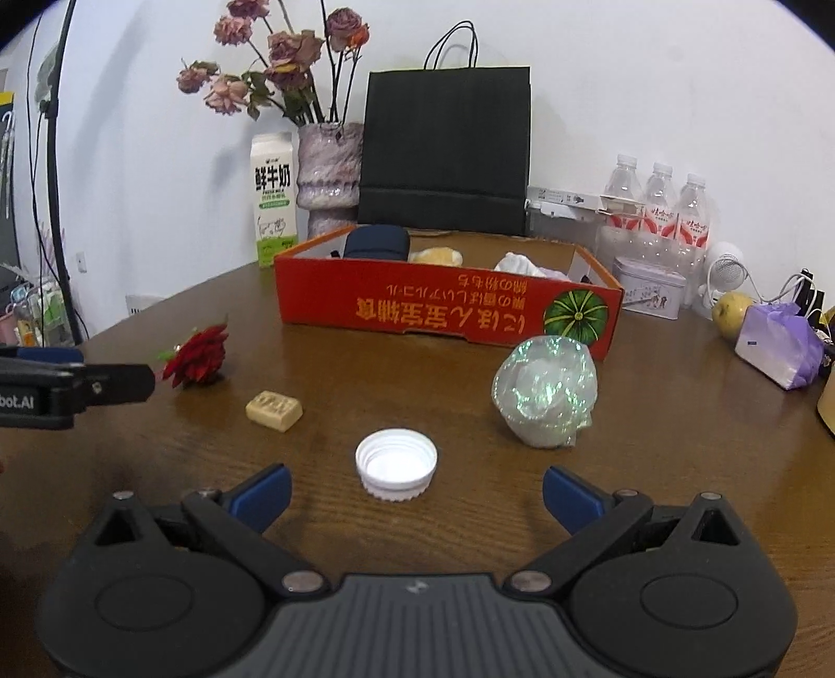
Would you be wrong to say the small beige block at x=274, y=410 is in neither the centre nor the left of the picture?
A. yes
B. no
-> A. yes
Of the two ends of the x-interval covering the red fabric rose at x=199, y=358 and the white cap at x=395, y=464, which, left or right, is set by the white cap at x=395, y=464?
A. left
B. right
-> B. right
